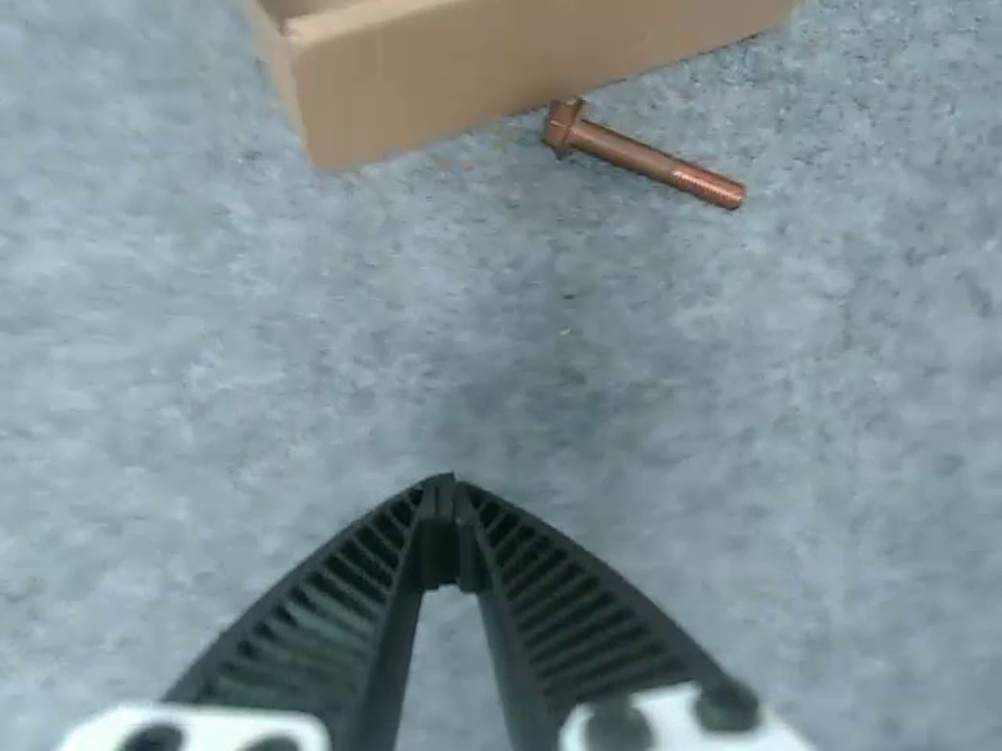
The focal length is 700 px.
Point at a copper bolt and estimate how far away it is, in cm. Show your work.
Location: (569, 132)
Endpoints: (546, 120), (721, 175)
Span in the image = sqrt((721 - 546)^2 + (175 - 120)^2) = 183 px
Real span: about 6.5 cm
Distance = focal length * real span / span in the image = 700 * 6.5 / 183 = 24.9 cm
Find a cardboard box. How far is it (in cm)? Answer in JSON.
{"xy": [378, 79], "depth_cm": 19.9}
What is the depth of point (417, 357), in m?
0.23
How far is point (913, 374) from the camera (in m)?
0.25
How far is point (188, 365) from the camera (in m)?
0.22
